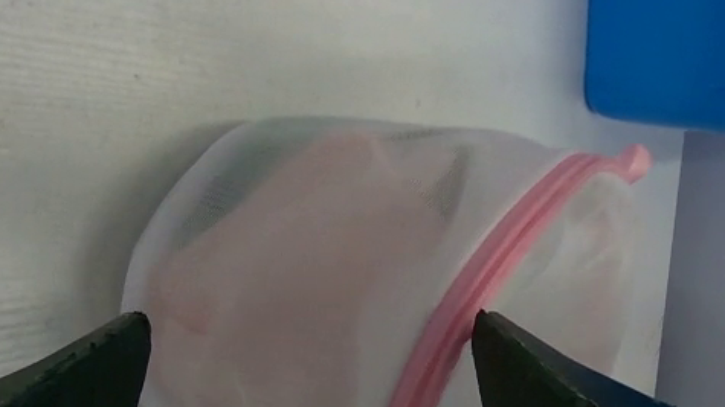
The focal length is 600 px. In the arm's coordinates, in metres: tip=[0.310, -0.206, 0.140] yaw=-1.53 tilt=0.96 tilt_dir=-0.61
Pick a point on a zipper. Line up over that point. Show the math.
Zipper: at (463, 308)
Spot straight below the gripper: (122, 249)
Offset right in the picture ~ 0.027 m
Offset up in the picture ~ 0.003 m
Picture right, in the arm's axes = (cos(yaw), sin(yaw)) = (cos(-1.53), sin(-1.53)) = (0.041, -0.999)
Picture up, in the arm's axes = (-sin(yaw), cos(yaw)) = (0.999, 0.041)
Move = offset right * picture right + offset up * picture up = 0.027 * (0.041, -0.999) + 0.003 * (0.999, 0.041) = (0.004, -0.027) m
Target = tip + move = (0.310, -0.206) + (0.004, -0.027) = (0.314, -0.233) m
Distance to move = sqrt(0.004**2 + (-0.027)**2) = 0.027 m
Already lined up (within 0.02 m)? 0.027 >= 0.02, so no
